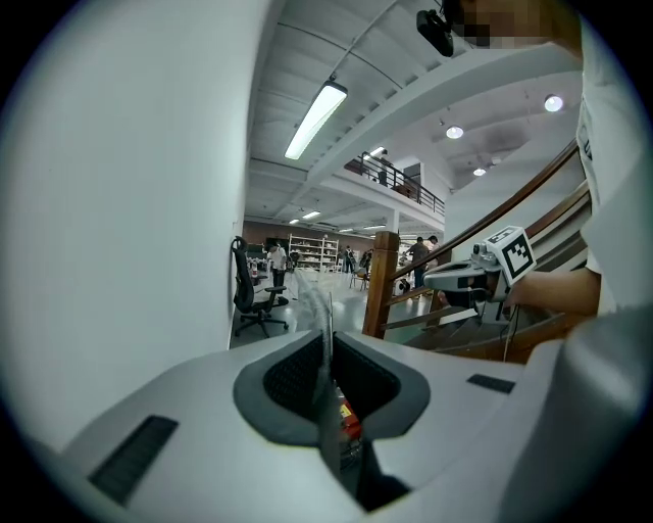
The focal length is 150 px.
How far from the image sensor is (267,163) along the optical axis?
2.43 m

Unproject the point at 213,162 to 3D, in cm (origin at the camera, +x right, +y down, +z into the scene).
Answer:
(-49.7, -42.2, 53.1)

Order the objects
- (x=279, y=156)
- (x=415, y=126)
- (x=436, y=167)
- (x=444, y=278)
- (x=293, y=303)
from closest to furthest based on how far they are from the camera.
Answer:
(x=444, y=278) → (x=279, y=156) → (x=293, y=303) → (x=415, y=126) → (x=436, y=167)

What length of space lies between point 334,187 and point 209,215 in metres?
2.76

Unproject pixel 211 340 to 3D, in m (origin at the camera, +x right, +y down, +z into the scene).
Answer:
(-0.634, 0.463, 0.681)

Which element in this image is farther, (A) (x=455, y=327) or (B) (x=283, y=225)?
(B) (x=283, y=225)

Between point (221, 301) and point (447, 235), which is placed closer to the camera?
point (221, 301)

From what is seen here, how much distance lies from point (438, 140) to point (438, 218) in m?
2.80

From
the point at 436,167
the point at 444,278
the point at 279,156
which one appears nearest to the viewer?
the point at 444,278

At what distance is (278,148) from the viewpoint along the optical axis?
6.592 feet

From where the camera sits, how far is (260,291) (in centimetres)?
167.1

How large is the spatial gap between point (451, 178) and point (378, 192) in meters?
5.35

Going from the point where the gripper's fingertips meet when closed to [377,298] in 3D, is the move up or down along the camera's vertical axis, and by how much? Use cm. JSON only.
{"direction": "down", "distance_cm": 29.1}

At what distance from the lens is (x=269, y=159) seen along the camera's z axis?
2.35m

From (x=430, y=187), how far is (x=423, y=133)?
217.3 centimetres

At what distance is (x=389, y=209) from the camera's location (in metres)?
3.90

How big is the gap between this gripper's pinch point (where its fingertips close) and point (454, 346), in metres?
1.27

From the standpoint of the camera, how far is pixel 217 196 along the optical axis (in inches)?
28.84

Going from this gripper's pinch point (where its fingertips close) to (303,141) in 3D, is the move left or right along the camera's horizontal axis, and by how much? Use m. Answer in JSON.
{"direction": "left", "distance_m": 0.238}

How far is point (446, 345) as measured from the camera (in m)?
0.90

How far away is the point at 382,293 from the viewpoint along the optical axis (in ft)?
3.93

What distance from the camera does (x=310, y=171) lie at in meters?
2.65

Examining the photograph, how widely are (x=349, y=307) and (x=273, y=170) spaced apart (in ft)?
9.86

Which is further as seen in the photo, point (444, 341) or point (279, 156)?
point (279, 156)

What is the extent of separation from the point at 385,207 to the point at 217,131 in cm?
398.4

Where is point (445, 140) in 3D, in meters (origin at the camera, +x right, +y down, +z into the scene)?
(4.124, -4.040, 3.709)

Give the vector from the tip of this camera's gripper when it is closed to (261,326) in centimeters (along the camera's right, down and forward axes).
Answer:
(-76.5, 76.4, 155.4)
